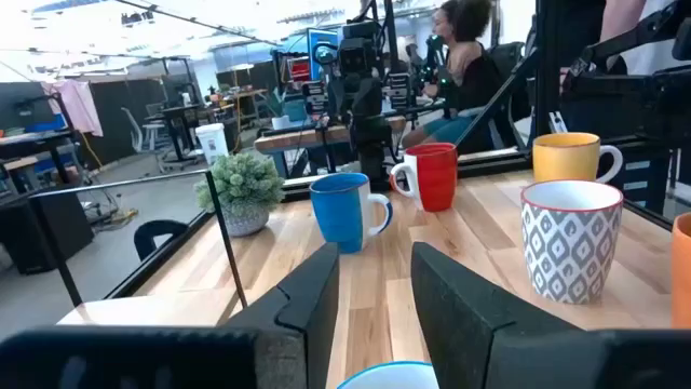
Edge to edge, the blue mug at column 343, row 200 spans 11.6 centimeters.
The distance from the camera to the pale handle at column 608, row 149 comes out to 51.9 centimeters.
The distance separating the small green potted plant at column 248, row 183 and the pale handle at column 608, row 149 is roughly 56.5 centimeters.
